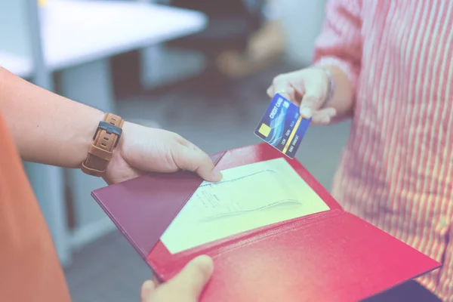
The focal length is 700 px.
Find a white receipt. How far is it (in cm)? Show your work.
Position in the image: (242, 204)
Edge pixels: (161, 236), (304, 182)
Apparent size = √((304 - 161)² + (236 - 182)²) = 153 px
True size ≈ 16.5 cm
Depth = focal length × true size / apparent size = 700 × 16.5 / 153 = 75.5 cm
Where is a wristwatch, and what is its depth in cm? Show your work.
Position in the image: (103, 145)
Edge pixels: (90, 174), (115, 115)
Apparent size = √((115 - 90)² + (174 - 115)²) = 64 px
True size ≈ 7.3 cm
Depth = focal length × true size / apparent size = 700 × 7.3 / 64 = 79.8 cm
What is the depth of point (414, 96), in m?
0.799
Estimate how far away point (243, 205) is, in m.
0.741
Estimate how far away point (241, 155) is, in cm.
82.0
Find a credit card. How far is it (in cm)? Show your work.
Position in the image: (282, 126)
Edge pixels: (275, 94), (290, 158)
Apparent size = √((290 - 275)² + (158 - 94)²) = 66 px
True size ≈ 7.5 cm
Depth = focal length × true size / apparent size = 700 × 7.5 / 66 = 79.5 cm
